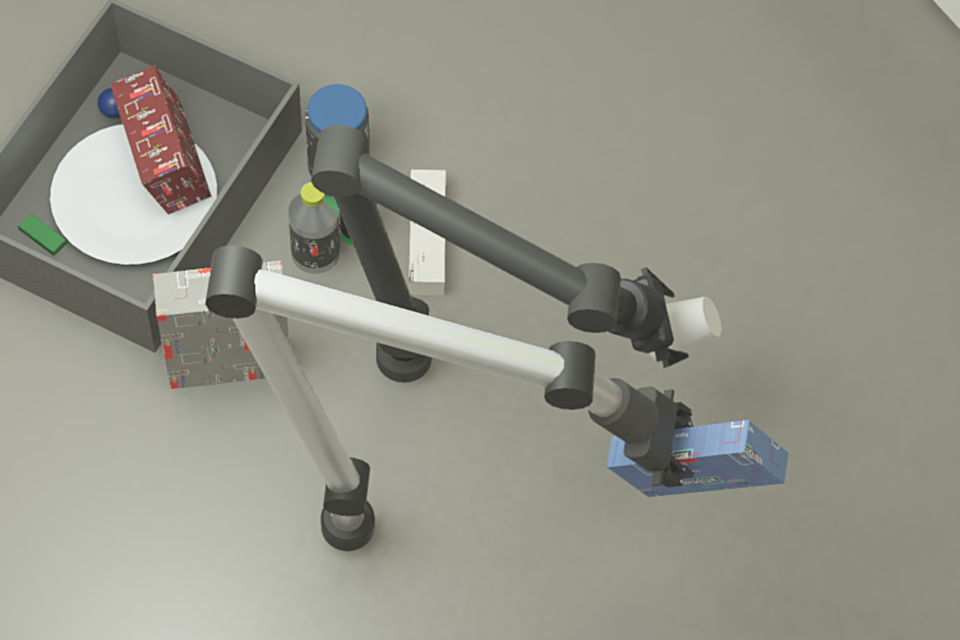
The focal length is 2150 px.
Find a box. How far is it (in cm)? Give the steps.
Location: (160, 140)
Edge pixels: (138, 72), (182, 208)
Size in the image = √((182 − 138)² + (208 − 72)²) = 143 px
Real size ≈ 19.3 cm
Distance = focal length × real size / size in the image = 2150 × 19.3 / 143 = 290.2 cm
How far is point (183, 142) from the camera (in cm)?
288.9
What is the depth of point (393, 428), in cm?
282.4
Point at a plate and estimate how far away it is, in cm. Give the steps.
Location: (118, 203)
Edge pixels: (54, 177), (203, 216)
Size in the image = √((203 − 54)² + (216 − 177)²) = 154 px
Real size ≈ 21.4 cm
Distance = focal length × real size / size in the image = 2150 × 21.4 / 154 = 298.8 cm
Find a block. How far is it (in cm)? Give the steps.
Location: (42, 234)
Edge pixels: (23, 220), (61, 248)
Size in the image = √((61 − 23)² + (248 − 220)²) = 47 px
Real size ≈ 6.8 cm
Distance = focal length × real size / size in the image = 2150 × 6.8 / 47 = 311.1 cm
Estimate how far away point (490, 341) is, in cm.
227.5
